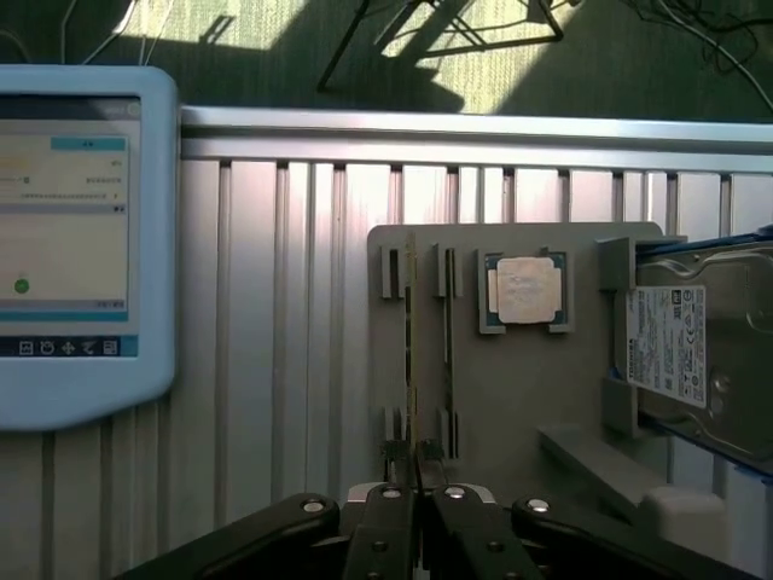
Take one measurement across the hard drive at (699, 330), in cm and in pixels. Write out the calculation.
Actual size ≈ 10.4 cm
Edge pixels: (699, 243), (699, 444)
Size in the image = 444 - 243 = 201 px
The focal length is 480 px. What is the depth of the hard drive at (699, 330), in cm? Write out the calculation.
Depth = focal length × actual size / size in the image = 480 × 10.4 / 201 = 24.8 cm
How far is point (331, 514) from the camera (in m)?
0.096
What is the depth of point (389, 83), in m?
1.168
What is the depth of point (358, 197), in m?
0.333
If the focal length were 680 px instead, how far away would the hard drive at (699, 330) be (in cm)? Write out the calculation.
Depth = focal length × actual size / size in the image = 680 × 10.4 / 201 = 35.2 cm
